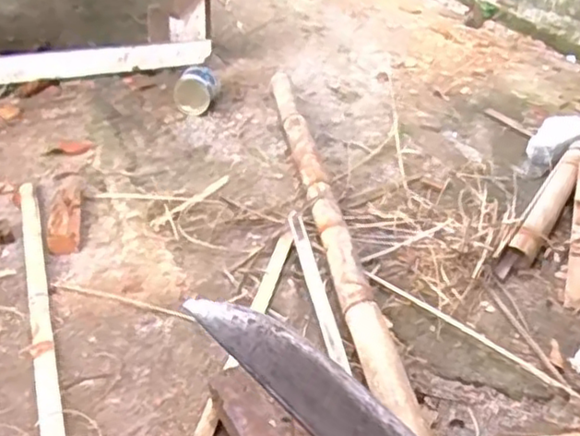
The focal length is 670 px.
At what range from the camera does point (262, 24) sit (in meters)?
2.555

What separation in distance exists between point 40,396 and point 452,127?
125.3 cm

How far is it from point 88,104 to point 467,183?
1030mm

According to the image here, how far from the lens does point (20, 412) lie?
3.361 ft

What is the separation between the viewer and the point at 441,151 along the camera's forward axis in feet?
5.664

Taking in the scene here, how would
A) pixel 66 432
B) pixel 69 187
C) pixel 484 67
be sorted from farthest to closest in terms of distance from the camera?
1. pixel 484 67
2. pixel 69 187
3. pixel 66 432

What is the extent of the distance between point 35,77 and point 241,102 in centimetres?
63.5

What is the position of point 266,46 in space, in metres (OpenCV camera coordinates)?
(-0.084, -0.605, 2.362)

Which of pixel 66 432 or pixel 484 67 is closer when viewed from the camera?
pixel 66 432

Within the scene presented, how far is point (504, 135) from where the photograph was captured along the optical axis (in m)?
1.817

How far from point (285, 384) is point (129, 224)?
1217mm

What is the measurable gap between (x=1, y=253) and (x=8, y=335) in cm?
25.5

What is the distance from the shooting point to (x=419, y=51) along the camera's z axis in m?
2.348

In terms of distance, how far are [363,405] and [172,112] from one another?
176.0 centimetres

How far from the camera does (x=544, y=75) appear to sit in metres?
2.158

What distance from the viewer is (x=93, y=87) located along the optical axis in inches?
78.74

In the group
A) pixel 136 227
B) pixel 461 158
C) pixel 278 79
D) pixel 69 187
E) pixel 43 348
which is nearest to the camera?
pixel 43 348

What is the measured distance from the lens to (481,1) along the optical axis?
274.5cm

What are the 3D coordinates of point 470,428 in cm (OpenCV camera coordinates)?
(28.5, 33.0, 103.9)

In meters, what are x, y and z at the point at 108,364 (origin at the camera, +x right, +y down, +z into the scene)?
(-0.295, 0.238, 1.095)

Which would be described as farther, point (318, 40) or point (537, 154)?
point (318, 40)

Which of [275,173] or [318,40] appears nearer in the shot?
[275,173]

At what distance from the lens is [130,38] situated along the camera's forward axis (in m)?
2.431
